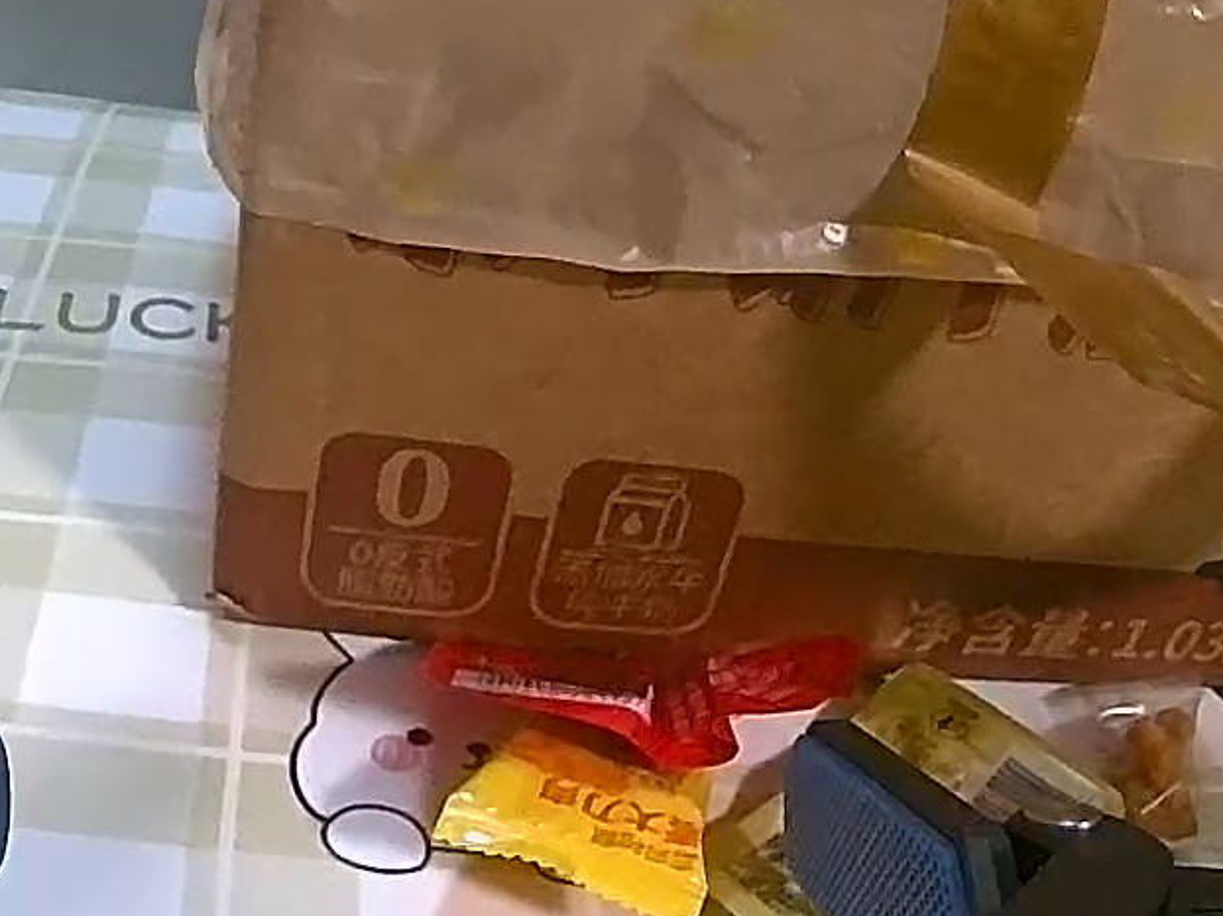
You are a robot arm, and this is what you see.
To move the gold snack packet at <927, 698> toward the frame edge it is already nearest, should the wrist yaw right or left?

left

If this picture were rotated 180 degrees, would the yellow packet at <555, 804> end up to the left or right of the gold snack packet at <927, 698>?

right

